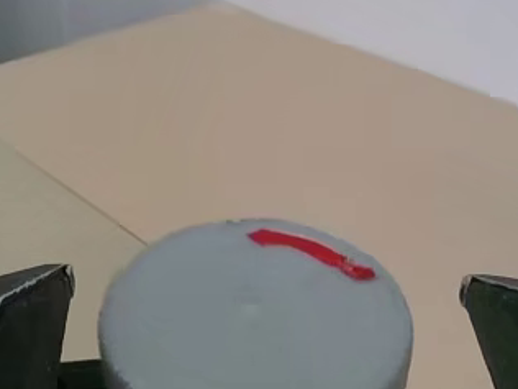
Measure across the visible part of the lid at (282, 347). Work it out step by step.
True size ~ 4.2 cm
Endpoints: (100, 347), (410, 347)
Apparent size = 410 - 100 = 310 px
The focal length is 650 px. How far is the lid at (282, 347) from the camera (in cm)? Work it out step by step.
Depth = focal length * true size / apparent size = 650 * 4.2 / 310 = 8.8 cm
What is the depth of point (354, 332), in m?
0.088
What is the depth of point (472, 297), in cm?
9.4
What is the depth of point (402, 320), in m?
0.091
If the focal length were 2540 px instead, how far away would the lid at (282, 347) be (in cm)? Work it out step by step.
Depth = focal length * true size / apparent size = 2540 * 4.2 / 310 = 34.4 cm
